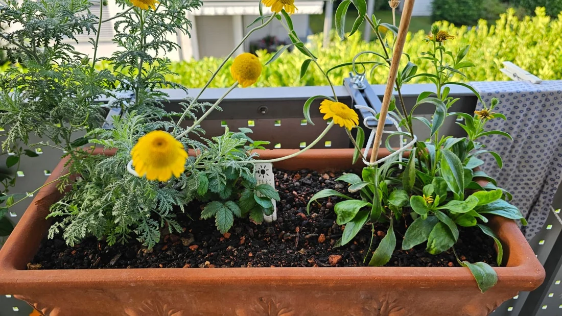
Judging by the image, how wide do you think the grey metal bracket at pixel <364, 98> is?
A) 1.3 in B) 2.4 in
A
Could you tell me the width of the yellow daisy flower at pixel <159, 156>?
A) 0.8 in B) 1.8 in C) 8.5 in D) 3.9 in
B
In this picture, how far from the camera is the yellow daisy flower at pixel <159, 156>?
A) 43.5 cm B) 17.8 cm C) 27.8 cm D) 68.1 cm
A
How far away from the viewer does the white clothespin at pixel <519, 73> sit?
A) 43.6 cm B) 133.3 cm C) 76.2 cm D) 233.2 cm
C
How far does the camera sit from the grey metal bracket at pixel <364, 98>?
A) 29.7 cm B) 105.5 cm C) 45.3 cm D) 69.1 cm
D
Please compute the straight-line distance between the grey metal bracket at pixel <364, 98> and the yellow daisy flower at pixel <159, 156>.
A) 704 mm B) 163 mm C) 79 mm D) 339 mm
D
